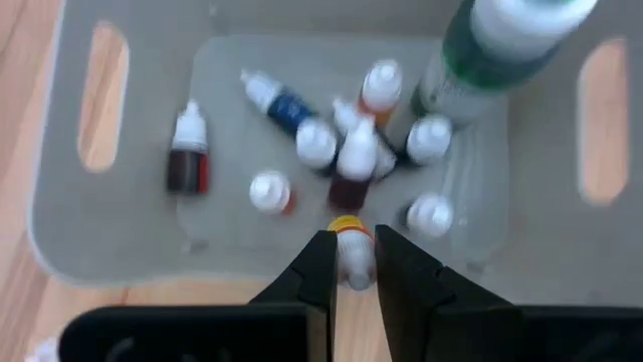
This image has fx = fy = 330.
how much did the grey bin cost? i can't tell the bin's price from a photo.
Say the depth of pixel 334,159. approx. 16.0 centimeters
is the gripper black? yes, it's black
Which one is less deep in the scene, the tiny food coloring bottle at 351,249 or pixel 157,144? the tiny food coloring bottle at 351,249
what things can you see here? a grey bin with small white-capped bottles and a larger green and white bottle, a black gripper, and a wooden surface.
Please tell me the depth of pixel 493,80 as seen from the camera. approx. 11.2 centimeters
